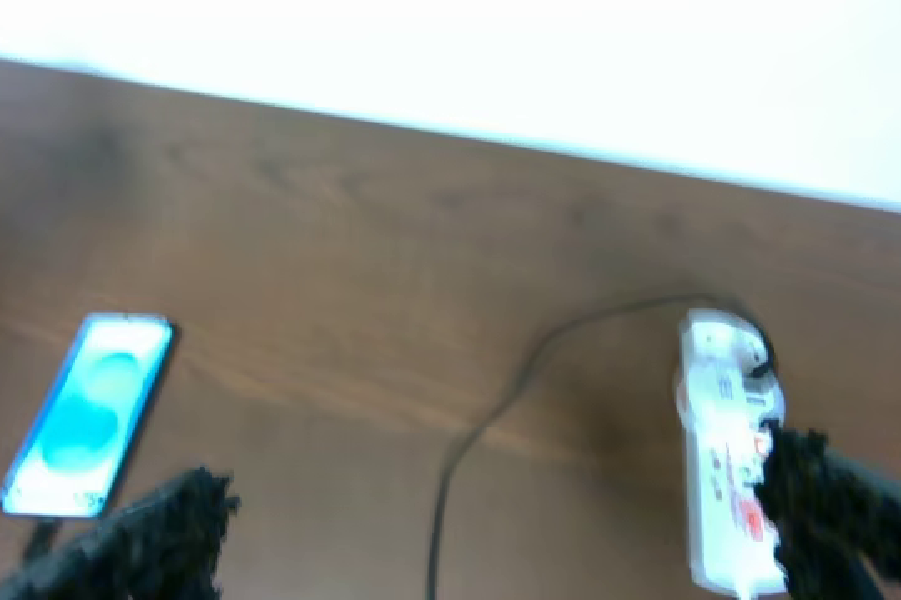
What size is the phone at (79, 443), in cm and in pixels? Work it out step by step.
Physical size ≈ 16.6 cm
Opposite edges: (43, 516), (143, 316)
Size in pixels = √((143 - 43)² + (516 - 316)²) = 224 px
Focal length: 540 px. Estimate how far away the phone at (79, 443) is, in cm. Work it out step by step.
Distance from the camera = focal length · physical size / size in pixels = 540 · 16.6 / 224 = 40.0 cm
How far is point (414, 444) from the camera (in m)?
0.418
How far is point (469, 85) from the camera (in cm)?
56.8
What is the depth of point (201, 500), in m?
0.086
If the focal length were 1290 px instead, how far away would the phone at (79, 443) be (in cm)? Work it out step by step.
Distance from the camera = focal length · physical size / size in pixels = 1290 · 16.6 / 224 = 95.6 cm
